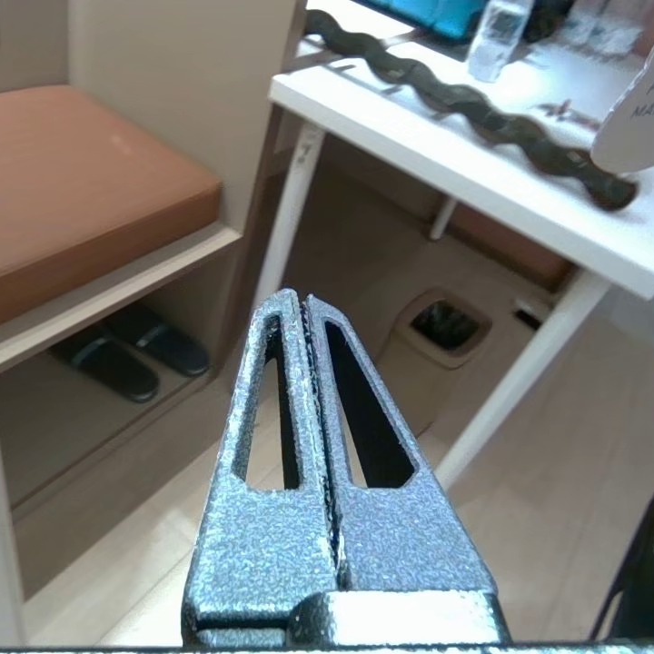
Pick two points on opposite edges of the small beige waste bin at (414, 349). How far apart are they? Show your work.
Actual span: about 15.6 cm
Endpoints: (390, 334), (456, 377)
Apparent span = sqrt((456 - 390)^2 + (377 - 334)^2) = 79 px
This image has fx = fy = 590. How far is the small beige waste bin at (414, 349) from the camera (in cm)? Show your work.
Distance from the camera = focal length * actual span / apparent span = 590 * 15.6 / 79 = 116.5 cm
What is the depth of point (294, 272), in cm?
173.3
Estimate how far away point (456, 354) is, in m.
1.19
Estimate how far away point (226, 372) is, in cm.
138.3
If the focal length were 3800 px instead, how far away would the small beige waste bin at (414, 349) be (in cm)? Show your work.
Distance from the camera = focal length * actual span / apparent span = 3800 * 15.6 / 79 = 750.4 cm
